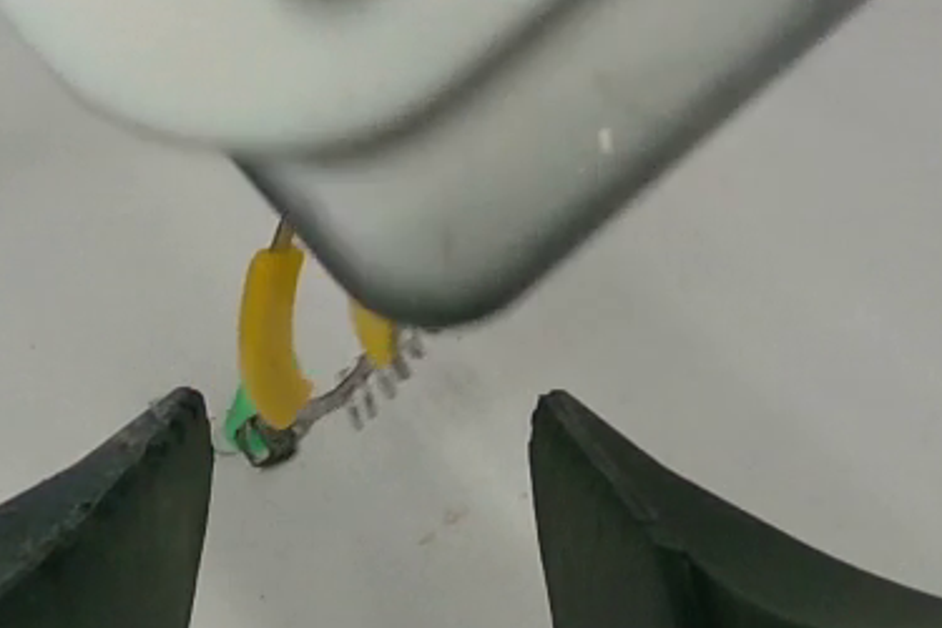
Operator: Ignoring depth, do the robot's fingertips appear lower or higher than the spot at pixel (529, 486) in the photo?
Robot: higher
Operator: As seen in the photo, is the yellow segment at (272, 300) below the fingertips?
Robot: no
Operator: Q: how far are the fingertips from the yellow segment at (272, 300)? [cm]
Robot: 9.9
